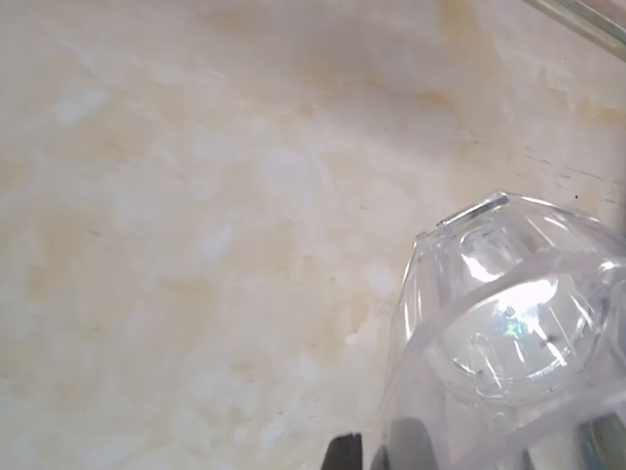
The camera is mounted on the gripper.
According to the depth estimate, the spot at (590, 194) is 26.0 centimeters from the camera.
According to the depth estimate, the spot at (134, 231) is 25.1 centimeters from the camera.
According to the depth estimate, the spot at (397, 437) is 9.2 centimeters from the camera.
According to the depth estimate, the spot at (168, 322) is 25.3 centimeters from the camera.
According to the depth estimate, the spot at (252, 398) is 25.5 centimeters from the camera.
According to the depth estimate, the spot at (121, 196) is 25.1 centimeters from the camera.
